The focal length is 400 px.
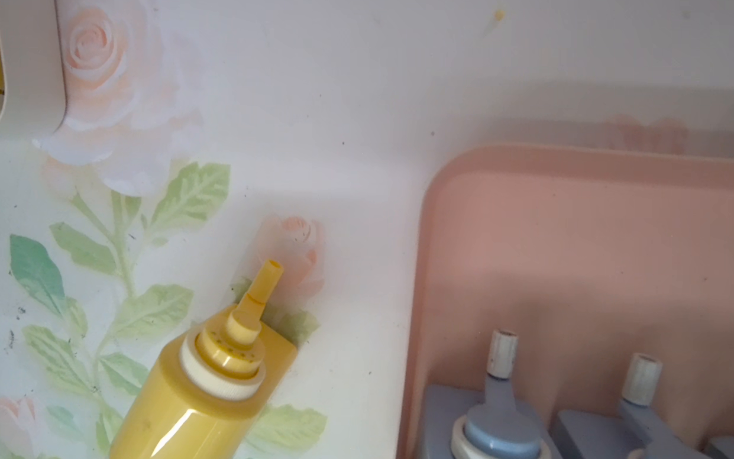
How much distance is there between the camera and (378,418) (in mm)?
217

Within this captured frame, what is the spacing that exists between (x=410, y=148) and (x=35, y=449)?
0.304m

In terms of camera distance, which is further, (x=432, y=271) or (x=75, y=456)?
(x=75, y=456)

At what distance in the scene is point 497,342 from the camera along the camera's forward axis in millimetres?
189

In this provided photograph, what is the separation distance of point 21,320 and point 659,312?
360 millimetres

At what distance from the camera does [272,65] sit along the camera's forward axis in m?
0.206

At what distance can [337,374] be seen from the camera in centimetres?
21.7

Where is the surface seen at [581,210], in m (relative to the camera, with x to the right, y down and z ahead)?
(0.100, -0.007, 0.196)

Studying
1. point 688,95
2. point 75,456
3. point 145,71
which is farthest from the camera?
point 75,456

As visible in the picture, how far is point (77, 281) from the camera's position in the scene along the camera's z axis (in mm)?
228

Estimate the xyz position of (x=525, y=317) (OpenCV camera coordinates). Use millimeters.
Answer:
(78, 42, 202)

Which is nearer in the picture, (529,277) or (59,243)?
(529,277)

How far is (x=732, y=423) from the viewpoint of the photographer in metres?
0.196

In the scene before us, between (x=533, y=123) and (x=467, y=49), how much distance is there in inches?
1.76

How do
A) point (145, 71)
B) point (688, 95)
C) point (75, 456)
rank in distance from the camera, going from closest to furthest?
1. point (688, 95)
2. point (145, 71)
3. point (75, 456)

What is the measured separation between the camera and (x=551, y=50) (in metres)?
0.194

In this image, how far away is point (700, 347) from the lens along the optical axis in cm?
19.5

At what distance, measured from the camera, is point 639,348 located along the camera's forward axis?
19.7cm

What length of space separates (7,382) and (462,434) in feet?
0.952

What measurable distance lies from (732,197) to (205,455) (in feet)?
0.811

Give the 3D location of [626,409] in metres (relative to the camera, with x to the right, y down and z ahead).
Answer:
(0.116, 0.076, 0.181)

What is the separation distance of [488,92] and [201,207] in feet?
0.516

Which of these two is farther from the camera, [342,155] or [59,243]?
[59,243]
